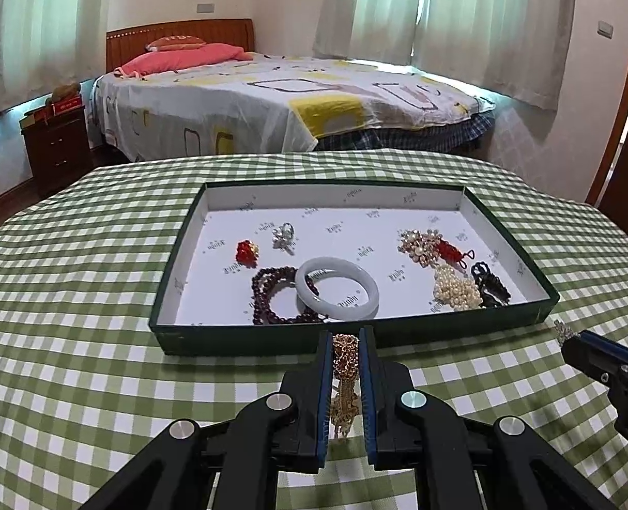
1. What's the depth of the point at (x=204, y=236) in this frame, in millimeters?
Roughly 319mm.
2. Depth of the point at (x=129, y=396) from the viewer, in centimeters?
I'd say 17.6cm.
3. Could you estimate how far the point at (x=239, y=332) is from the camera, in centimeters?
Its depth is about 19.1cm.
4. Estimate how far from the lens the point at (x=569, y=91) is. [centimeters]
That's 108.3cm.
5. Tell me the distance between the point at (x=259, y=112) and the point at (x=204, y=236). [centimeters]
I'd say 41.8cm.
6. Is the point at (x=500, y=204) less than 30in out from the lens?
Yes
